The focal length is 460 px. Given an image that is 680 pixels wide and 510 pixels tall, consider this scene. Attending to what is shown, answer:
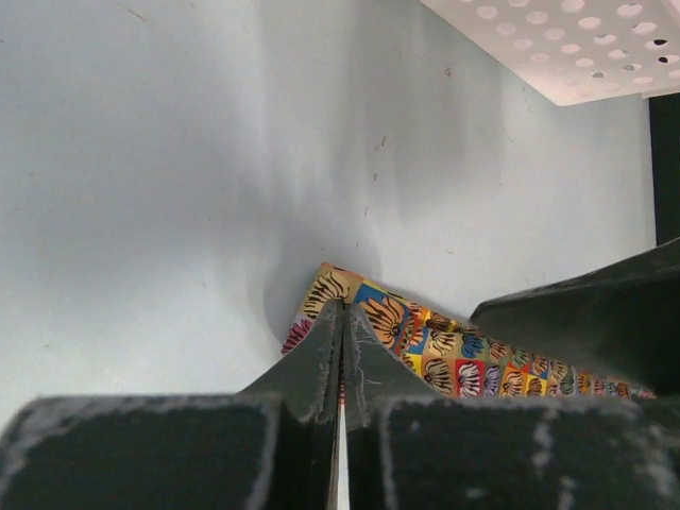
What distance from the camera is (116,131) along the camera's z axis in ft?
0.446

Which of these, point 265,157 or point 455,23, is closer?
point 265,157

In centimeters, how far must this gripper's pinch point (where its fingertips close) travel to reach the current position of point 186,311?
5.1

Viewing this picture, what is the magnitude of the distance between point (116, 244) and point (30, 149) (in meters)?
0.033

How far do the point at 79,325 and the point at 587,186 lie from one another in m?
0.311

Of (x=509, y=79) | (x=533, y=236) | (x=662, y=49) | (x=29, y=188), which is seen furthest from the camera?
(x=533, y=236)

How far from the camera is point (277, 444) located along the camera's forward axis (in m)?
0.036

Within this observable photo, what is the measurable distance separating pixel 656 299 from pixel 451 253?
95mm

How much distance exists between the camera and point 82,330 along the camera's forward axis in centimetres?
13.2

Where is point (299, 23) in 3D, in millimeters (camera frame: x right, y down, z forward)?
(-15, -87, 171)

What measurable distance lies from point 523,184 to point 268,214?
0.545ft

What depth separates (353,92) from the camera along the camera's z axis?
0.187 meters

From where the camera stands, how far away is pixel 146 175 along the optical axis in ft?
0.463

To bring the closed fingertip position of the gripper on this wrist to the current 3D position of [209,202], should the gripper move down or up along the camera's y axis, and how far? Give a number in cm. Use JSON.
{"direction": "up", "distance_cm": 3.6}

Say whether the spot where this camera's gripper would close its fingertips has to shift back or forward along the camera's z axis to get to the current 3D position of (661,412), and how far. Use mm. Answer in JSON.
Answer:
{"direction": "back", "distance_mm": 36}

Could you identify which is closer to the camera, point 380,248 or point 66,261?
point 66,261

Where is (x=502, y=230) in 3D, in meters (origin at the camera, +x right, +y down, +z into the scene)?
(0.090, -0.014, 0.252)

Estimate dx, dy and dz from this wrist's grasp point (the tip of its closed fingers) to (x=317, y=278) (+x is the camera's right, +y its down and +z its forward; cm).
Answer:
(-1.0, -0.9, 2.9)

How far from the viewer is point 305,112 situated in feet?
0.570

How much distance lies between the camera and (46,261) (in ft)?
0.415

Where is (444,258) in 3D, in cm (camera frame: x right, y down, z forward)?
(5.2, 0.2, 22.4)

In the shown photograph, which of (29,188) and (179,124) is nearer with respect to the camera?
(29,188)

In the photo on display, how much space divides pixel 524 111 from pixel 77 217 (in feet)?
0.771

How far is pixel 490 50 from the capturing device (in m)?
0.230

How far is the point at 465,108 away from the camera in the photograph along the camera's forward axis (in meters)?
0.230

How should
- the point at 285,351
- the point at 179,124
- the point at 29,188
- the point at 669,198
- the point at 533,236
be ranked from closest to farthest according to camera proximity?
the point at 29,188 < the point at 179,124 < the point at 285,351 < the point at 533,236 < the point at 669,198

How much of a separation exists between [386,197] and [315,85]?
0.055 m
